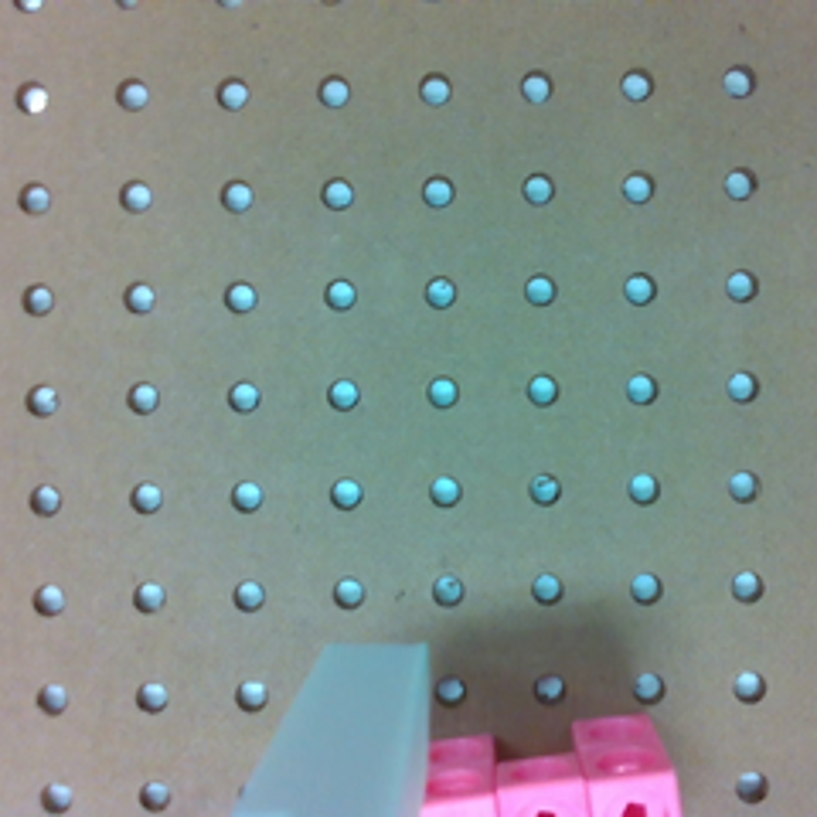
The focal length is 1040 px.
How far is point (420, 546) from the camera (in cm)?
26.5
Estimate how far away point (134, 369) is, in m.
0.26
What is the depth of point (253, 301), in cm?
26.5
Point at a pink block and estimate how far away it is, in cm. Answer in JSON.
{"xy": [556, 777], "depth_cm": 22.9}
